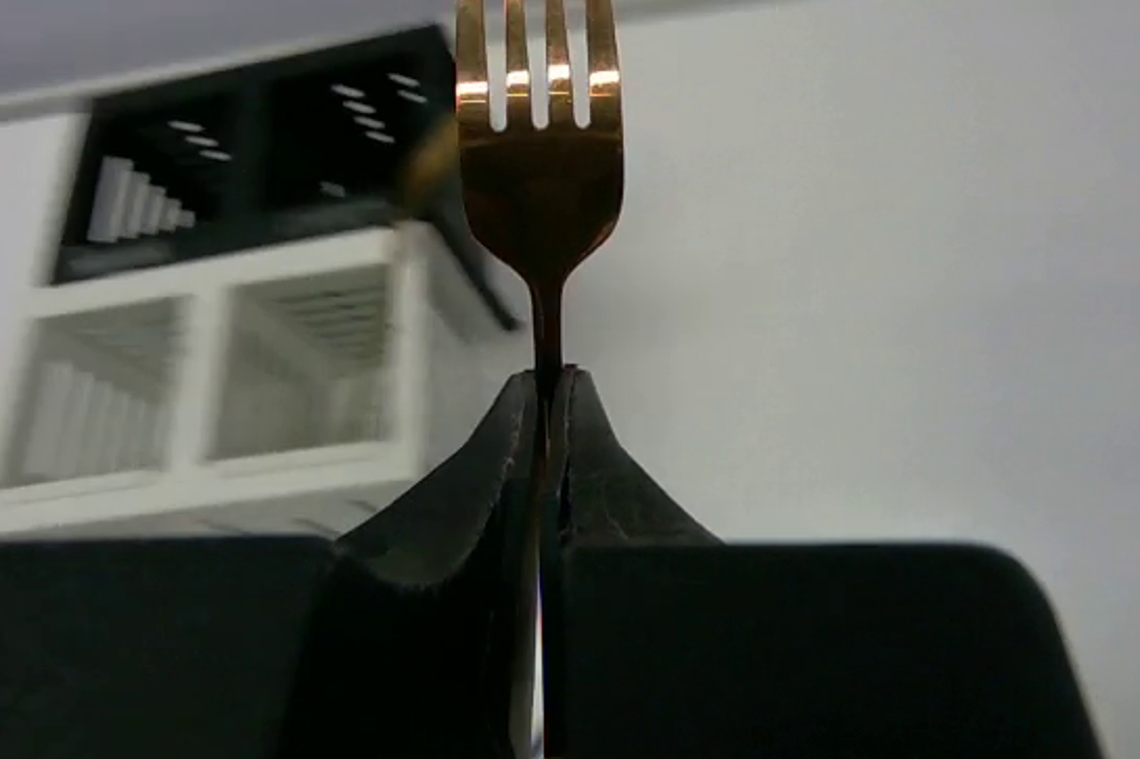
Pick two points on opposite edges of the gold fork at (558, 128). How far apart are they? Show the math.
Physical size ≈ 2.5 cm
Endpoints: (459, 133), (622, 126)
Size in pixels = sqrt((622 - 459)^2 + (133 - 126)^2) = 163 px
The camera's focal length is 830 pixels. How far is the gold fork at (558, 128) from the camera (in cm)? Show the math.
Depth = focal length * physical size / size in pixels = 830 * 2.5 / 163 = 12.7 cm
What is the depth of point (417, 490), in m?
0.09
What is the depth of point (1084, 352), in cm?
38.6
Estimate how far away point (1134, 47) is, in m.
0.45
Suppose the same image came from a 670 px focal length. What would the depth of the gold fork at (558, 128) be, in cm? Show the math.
Depth = focal length * physical size / size in pixels = 670 * 2.5 / 163 = 10.3 cm
